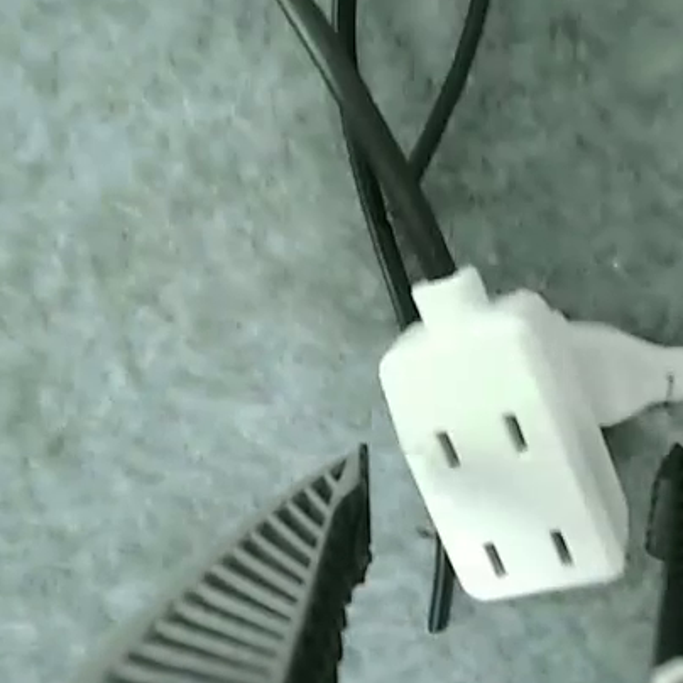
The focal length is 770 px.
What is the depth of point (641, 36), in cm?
13.3
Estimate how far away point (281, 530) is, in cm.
10.3
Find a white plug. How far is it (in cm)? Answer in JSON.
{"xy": [504, 389], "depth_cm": 11.2}
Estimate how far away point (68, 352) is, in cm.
14.9
